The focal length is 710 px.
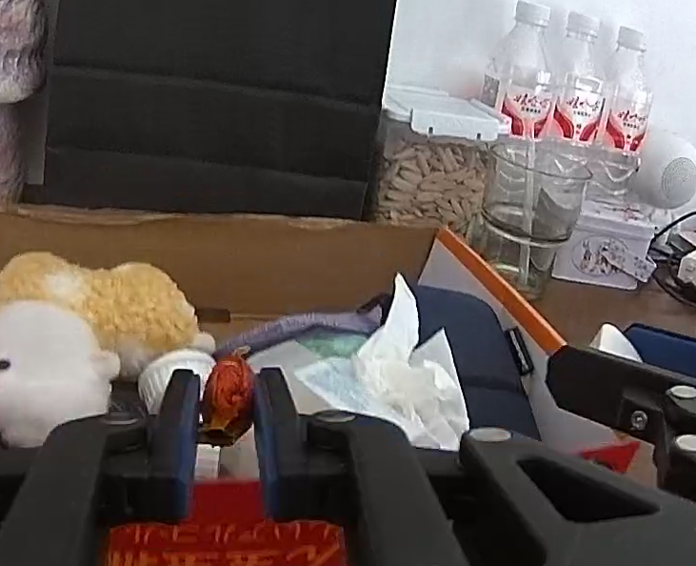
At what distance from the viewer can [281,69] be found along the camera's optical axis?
0.51m

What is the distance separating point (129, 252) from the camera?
40.5 cm

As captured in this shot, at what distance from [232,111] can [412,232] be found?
16.9 centimetres

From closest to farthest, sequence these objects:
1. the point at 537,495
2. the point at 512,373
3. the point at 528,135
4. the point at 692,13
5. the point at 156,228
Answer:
1. the point at 537,495
2. the point at 512,373
3. the point at 156,228
4. the point at 528,135
5. the point at 692,13

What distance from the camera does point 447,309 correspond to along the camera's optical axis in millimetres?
353

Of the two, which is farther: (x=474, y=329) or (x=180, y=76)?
(x=180, y=76)

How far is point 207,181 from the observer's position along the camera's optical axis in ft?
1.75

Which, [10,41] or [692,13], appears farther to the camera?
[692,13]

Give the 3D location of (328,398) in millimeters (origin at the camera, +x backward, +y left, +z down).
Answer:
(-272, 7, 45)

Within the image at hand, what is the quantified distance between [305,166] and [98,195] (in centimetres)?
16.2

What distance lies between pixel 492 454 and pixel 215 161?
1.535ft

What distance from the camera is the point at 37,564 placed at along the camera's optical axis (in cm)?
6.1

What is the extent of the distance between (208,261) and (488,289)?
0.17 m

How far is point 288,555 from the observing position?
240 mm

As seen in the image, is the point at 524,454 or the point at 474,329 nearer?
the point at 524,454

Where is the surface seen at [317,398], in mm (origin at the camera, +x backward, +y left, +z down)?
(-272, 11, 44)

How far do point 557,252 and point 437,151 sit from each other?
0.14m

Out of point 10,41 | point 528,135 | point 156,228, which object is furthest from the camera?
point 528,135

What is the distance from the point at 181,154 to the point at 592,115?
39.1 centimetres

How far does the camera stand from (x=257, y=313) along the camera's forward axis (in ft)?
1.48

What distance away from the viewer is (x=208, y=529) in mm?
222

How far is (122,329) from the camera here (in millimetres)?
311

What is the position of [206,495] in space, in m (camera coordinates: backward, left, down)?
(-0.214, 0.043, 0.067)
